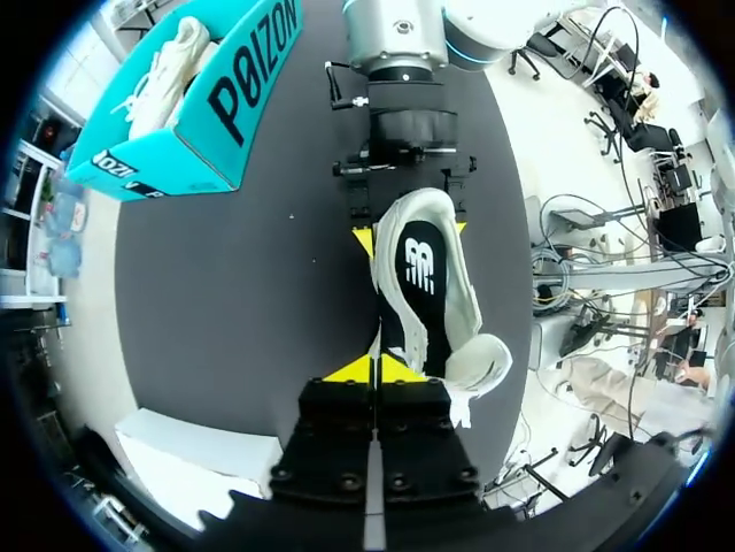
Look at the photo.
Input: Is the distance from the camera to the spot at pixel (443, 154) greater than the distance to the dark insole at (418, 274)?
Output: No
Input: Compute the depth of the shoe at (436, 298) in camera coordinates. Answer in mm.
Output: 253 mm
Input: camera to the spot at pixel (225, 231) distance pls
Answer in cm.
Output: 26.8 cm
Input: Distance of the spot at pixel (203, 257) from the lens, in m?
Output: 0.263 m
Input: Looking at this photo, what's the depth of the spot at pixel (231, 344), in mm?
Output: 263 mm
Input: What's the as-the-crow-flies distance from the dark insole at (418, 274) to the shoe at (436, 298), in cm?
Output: 3.3 cm
